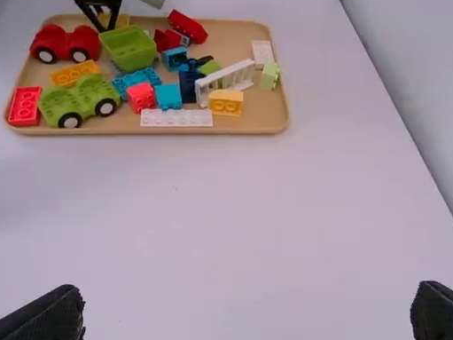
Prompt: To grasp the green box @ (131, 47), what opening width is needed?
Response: 0.066 m.

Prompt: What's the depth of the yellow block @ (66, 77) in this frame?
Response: 0.477 m.

